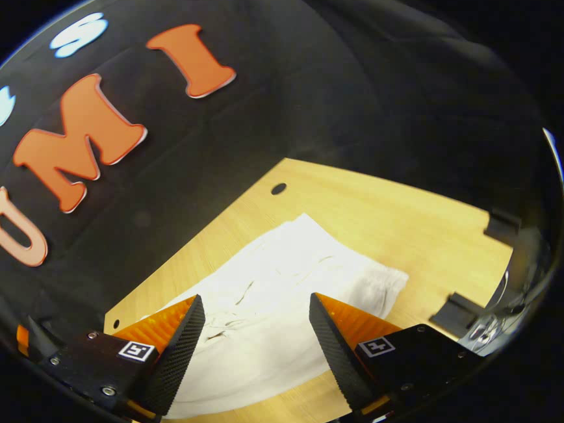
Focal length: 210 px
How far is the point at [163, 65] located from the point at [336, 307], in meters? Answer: Just about 0.716 metres.
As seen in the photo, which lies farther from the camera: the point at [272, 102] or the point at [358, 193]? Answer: It's the point at [272, 102].
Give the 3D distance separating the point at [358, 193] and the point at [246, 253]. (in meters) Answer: Around 0.311 metres, point to point.
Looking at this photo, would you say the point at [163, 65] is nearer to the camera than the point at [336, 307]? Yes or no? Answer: No.
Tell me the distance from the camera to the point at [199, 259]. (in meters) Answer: Roughly 0.575 metres from the viewpoint.
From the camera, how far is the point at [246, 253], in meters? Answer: The point at [246, 253] sits about 0.474 metres away.
